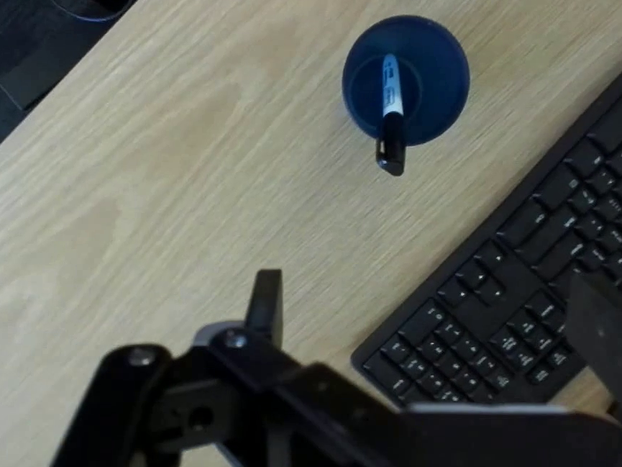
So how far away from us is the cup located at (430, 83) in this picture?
30.8 centimeters from the camera.
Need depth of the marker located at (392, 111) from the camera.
30.1 centimeters.
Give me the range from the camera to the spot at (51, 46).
Roughly 107.0 centimeters from the viewpoint.
